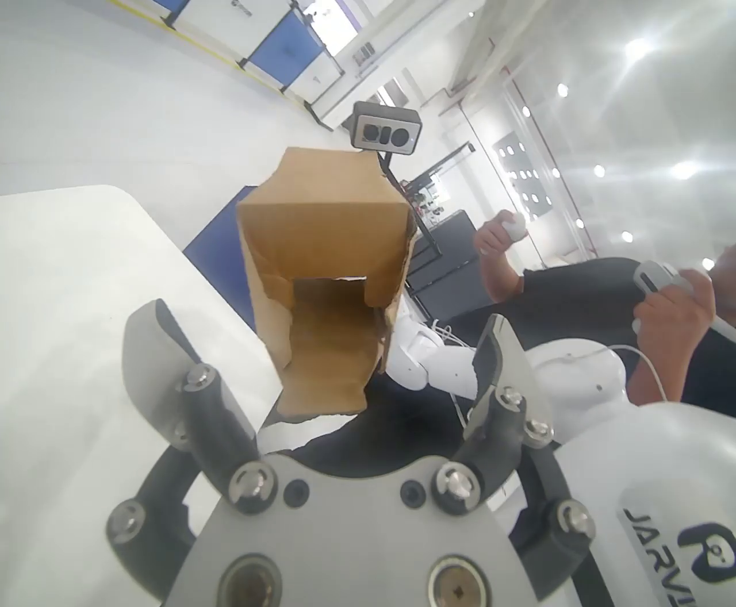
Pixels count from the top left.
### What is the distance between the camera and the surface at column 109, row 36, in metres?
The depth is 1.773 metres.

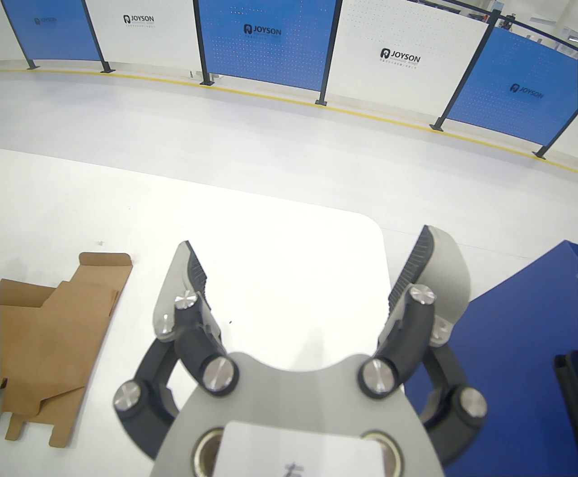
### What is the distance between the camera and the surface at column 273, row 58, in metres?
The depth is 2.470 metres.

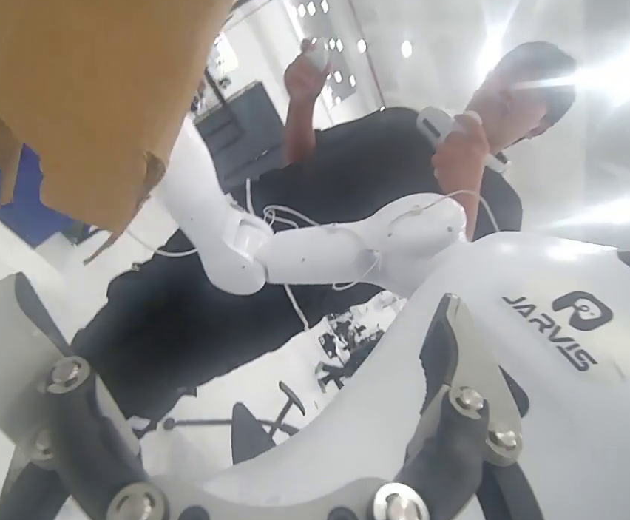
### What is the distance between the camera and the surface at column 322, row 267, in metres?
The depth is 0.542 metres.

